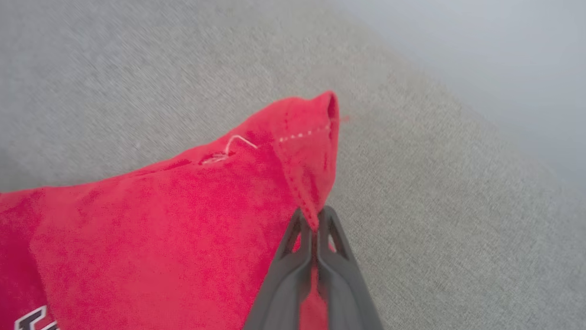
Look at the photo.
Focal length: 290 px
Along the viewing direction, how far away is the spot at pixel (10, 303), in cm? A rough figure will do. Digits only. 19
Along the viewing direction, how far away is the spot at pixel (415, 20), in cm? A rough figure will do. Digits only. 41
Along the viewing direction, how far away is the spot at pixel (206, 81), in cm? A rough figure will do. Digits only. 25
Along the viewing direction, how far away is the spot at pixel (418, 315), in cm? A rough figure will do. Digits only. 19
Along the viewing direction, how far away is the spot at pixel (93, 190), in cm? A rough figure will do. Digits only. 22
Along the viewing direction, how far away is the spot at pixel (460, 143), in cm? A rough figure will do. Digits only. 24
